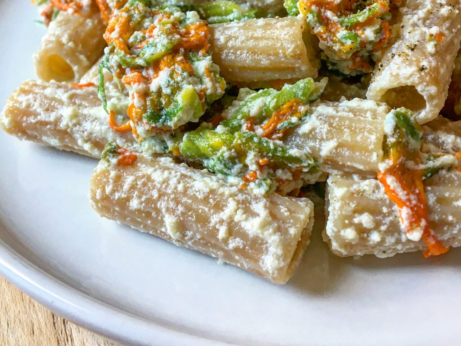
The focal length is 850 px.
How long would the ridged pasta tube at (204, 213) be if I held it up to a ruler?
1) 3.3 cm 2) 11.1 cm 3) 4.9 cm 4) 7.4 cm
3
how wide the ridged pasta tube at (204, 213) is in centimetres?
1.7 cm.
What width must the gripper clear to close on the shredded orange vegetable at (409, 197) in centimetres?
0.7 cm.
